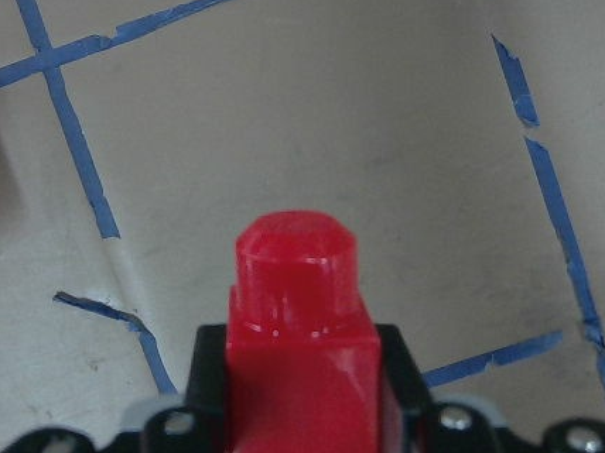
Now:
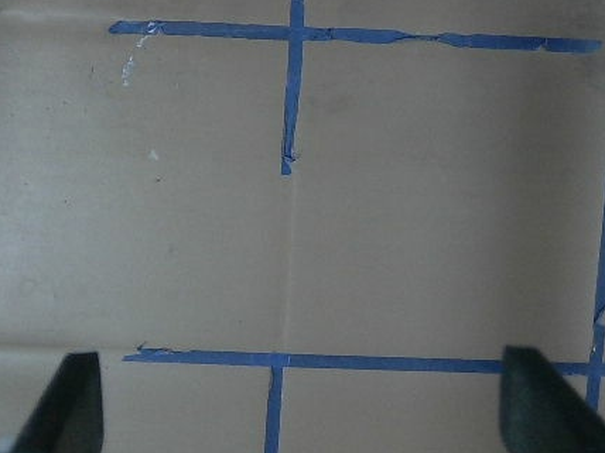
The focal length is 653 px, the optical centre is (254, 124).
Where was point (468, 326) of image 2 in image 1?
out of view
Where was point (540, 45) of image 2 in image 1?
[487, 360]
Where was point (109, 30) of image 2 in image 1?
out of view
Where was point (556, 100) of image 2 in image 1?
[532, 414]
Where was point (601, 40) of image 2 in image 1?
[560, 326]
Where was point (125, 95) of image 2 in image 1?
out of view
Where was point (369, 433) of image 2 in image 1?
out of view
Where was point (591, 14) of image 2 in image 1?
[536, 302]
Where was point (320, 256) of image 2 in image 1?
out of view
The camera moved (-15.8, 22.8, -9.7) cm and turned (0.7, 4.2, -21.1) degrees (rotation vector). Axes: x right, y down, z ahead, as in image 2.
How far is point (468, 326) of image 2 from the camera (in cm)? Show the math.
In image 1: out of view, so can't triangulate
Depth by eye ~ 48.5 cm
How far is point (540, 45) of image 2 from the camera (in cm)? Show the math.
In image 1: (487, 360)
Lens distortion: small
Without the rotation = (487, 360) rotated by (-0.7, -4.2, 21.1) degrees = (337, 423)
Parallax in y = 423 - 45 = 378 px
Pixels from centre = 423 - 124 = 299 px
Depth = (focal length * move down - pixels from centre * move ahead) / parallax = (653 * 22.8 - 299 * (-9.7)) / 378 = (14888.4 - (-2900.3)) / 378 = 17788.7 / 378 = 47.1 cm
